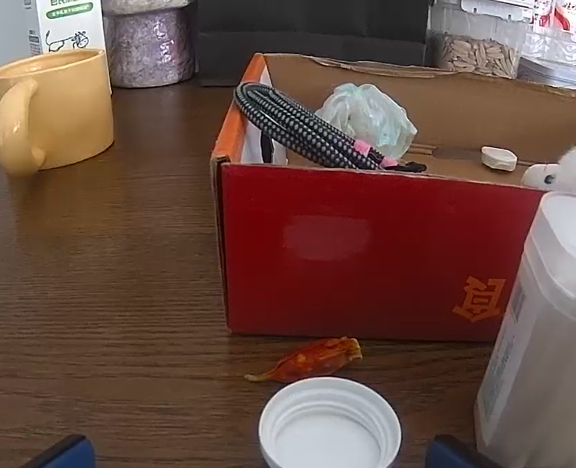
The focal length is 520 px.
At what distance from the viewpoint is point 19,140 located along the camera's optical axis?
29.9cm

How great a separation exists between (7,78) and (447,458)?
0.354 meters

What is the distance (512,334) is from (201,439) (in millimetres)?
101

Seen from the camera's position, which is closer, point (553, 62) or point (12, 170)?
point (12, 170)

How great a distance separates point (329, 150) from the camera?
19.4 centimetres

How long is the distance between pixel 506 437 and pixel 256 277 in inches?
3.93

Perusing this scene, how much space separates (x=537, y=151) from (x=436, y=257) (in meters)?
0.271

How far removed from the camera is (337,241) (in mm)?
174

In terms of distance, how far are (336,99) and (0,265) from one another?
0.226 meters

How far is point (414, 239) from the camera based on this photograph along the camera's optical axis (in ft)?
0.562

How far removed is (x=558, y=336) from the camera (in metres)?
0.111

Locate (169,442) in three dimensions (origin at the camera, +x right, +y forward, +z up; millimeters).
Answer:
(-38, 154, -66)

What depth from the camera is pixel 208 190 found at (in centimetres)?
32.2

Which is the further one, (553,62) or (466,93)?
(553,62)

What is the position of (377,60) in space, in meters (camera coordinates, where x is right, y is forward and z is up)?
(0.102, 0.563, 0.199)

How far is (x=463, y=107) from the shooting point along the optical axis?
14.65 inches

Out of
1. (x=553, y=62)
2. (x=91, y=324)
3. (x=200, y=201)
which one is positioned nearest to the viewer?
(x=91, y=324)

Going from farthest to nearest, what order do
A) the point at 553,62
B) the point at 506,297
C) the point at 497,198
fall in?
the point at 553,62, the point at 506,297, the point at 497,198

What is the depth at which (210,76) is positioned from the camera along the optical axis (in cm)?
57.5

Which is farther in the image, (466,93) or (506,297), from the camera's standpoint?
(466,93)

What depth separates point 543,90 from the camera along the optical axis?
1.187 ft

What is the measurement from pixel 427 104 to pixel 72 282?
0.277 m

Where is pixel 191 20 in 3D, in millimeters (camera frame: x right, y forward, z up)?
(-109, 573, 257)
